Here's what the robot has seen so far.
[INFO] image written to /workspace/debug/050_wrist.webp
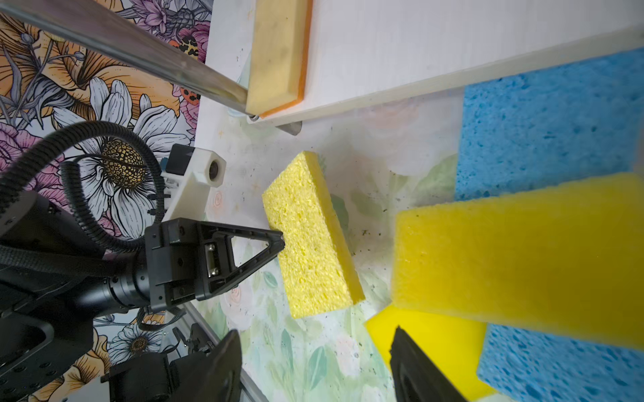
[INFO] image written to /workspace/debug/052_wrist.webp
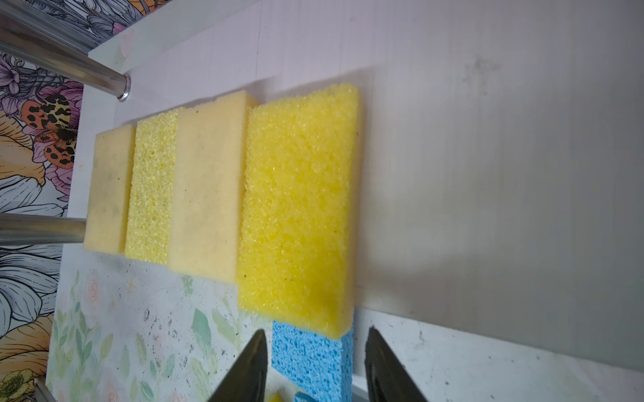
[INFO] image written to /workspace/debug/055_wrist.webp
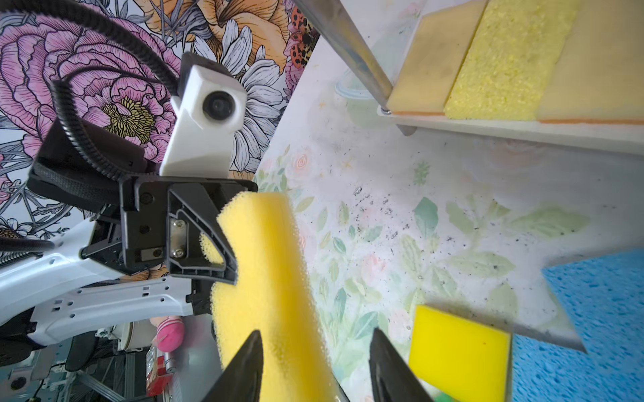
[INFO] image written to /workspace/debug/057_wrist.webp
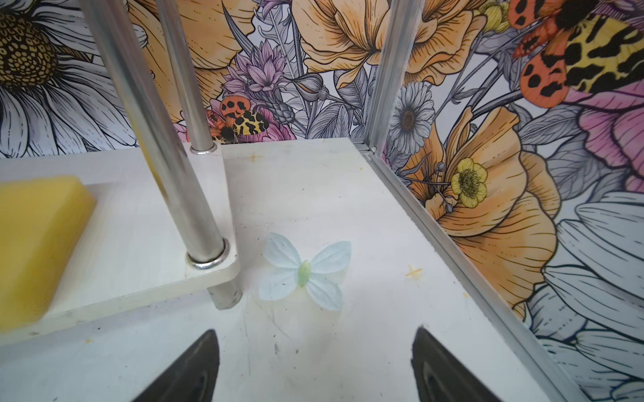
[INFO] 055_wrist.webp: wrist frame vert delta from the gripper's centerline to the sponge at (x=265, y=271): 13 millimeters up
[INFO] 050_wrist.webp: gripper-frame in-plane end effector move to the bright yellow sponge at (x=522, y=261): 106 millimeters right; 14 millimeters up
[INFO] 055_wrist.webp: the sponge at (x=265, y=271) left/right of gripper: Left
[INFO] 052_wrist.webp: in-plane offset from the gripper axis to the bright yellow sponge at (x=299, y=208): 10 millimeters left; 34 millimeters up
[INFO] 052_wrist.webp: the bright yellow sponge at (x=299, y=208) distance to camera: 121 millimeters
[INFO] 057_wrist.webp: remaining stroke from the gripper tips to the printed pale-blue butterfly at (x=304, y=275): 126 millimeters
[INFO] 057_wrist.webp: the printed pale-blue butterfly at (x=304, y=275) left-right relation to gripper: Left
